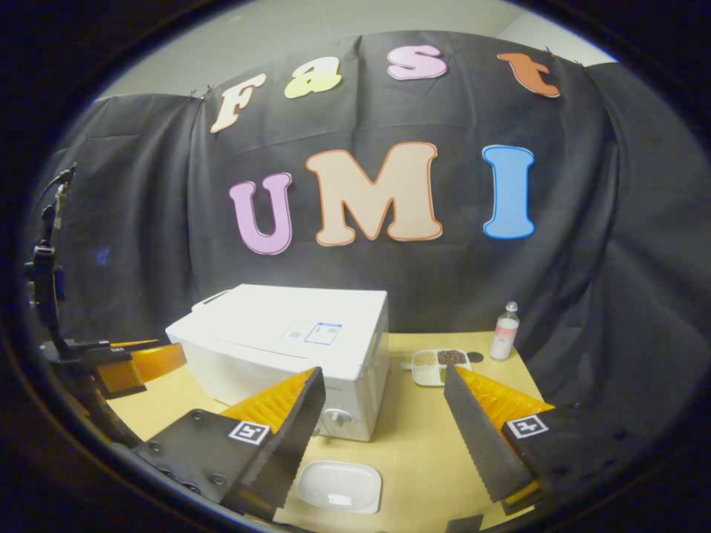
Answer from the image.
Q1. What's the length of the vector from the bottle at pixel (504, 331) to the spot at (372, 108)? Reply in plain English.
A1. Close to 31 inches.

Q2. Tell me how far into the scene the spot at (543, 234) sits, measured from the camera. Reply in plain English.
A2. I'd say 20 inches.

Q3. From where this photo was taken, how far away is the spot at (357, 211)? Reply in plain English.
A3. That's 25 inches.

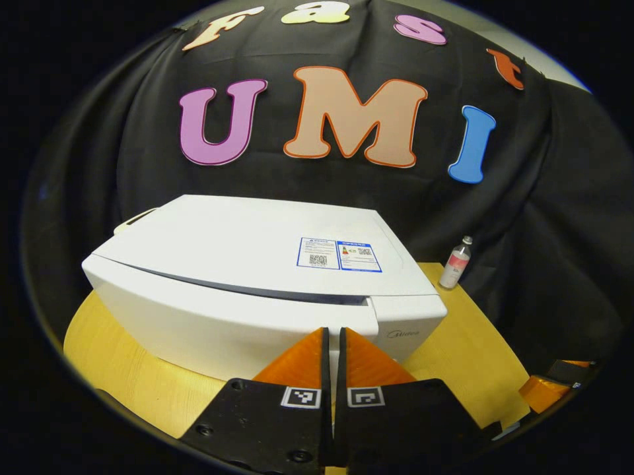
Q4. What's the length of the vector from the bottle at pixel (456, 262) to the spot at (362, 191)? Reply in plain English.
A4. Close to 13 inches.

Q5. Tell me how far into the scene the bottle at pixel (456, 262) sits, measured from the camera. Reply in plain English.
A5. I'd say 18 inches.

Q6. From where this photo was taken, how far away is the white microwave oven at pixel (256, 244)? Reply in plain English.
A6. That's 9 inches.

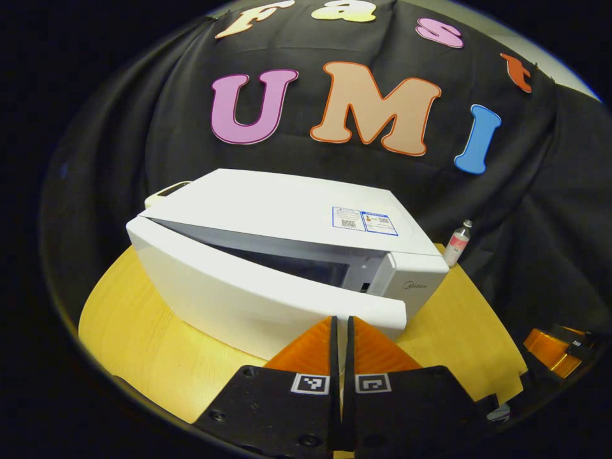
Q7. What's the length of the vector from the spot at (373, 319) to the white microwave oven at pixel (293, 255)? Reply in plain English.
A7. Close to 4 inches.

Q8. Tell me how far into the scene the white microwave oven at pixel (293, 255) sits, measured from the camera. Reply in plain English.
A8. I'd say 8 inches.

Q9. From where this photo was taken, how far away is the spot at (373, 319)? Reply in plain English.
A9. That's 5 inches.

